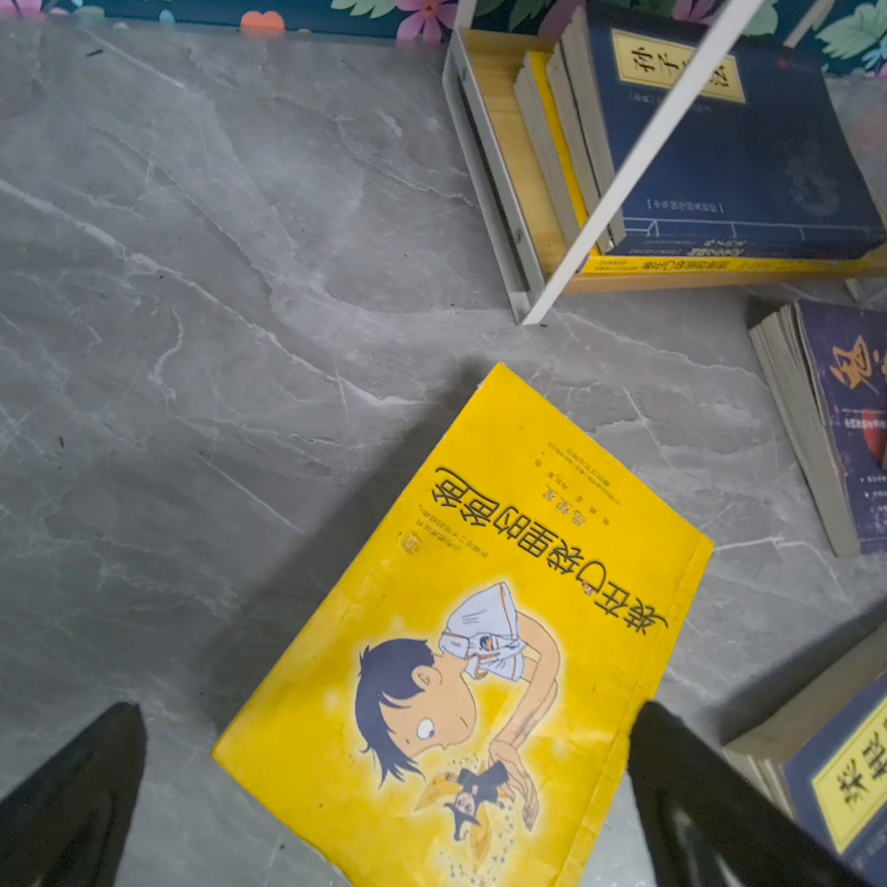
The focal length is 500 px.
If the navy book seen at (751, 186) rolls and bumps the yellow cartoon-cover book seen at (430, 734), does the yellow cartoon-cover book seen at (430, 734) get pushed right or left as the camera sees it?
left
If someone looks at this photo as it is, which side, right or left, should they search for the navy book seen at (751, 186)?
right
